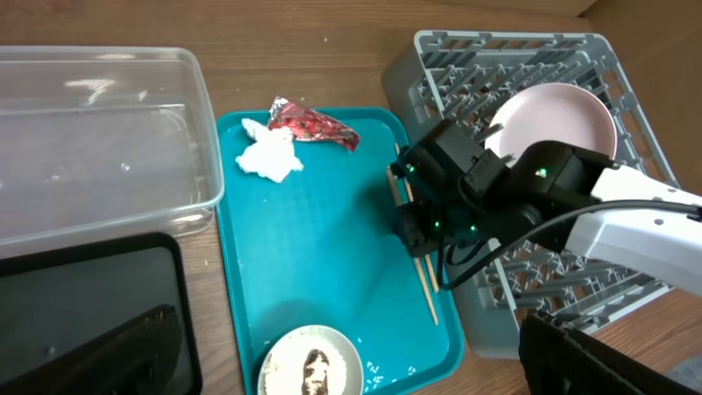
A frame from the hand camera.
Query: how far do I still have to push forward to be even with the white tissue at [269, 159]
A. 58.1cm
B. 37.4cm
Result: B. 37.4cm
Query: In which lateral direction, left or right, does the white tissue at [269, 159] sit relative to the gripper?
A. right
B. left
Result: B. left
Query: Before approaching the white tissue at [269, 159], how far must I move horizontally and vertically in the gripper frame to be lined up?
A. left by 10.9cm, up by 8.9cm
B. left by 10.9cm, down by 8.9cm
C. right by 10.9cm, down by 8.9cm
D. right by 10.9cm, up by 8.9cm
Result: B. left by 10.9cm, down by 8.9cm
